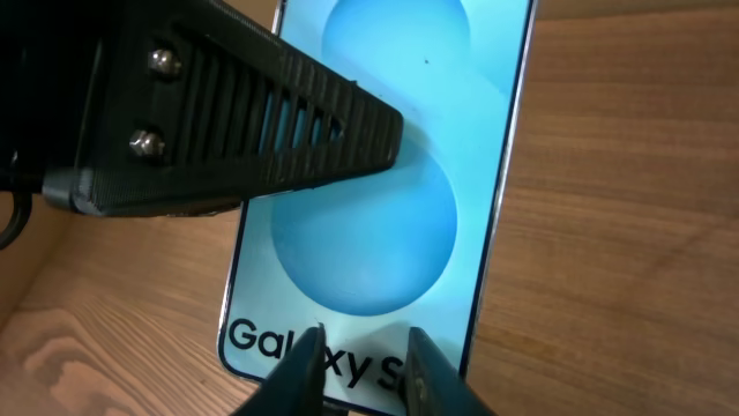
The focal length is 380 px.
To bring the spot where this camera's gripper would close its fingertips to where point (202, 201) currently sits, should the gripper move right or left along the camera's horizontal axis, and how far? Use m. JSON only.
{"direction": "left", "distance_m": 0.043}

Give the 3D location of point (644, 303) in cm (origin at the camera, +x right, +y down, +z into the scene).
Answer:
(22.8, 7.9, 30.3)

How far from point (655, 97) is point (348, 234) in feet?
1.35

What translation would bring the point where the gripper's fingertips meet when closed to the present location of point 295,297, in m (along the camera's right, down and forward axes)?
(-0.020, -0.009, 0.011)

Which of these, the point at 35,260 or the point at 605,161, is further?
the point at 35,260

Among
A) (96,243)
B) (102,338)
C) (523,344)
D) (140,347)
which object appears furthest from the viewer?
(96,243)

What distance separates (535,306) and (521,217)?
0.286 feet

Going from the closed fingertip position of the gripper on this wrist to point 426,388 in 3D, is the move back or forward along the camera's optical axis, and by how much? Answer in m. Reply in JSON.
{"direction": "back", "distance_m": 0.029}

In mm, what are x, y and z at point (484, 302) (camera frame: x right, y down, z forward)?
(112, 90, 353)

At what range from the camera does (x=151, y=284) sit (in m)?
0.54

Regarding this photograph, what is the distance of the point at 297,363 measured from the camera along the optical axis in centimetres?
7.2

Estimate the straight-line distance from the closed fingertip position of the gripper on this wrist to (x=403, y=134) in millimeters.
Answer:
57

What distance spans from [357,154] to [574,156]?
1.155 feet

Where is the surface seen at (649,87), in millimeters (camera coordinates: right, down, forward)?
(288, -121, 377)

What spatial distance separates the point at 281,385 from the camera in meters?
0.06

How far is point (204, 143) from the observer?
0.09m

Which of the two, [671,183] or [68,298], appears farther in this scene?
[68,298]

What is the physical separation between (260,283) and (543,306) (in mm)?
299

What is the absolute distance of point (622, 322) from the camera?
303mm

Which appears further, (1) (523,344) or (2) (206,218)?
(2) (206,218)

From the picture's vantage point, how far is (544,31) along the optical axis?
1.493 ft

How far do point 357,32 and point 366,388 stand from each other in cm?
9.9

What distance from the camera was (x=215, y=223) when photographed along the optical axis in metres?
0.54

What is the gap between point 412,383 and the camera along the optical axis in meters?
0.08

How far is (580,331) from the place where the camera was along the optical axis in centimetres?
31.2

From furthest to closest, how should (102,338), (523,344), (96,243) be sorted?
1. (96,243)
2. (102,338)
3. (523,344)

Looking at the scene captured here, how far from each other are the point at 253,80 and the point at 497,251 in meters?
0.32
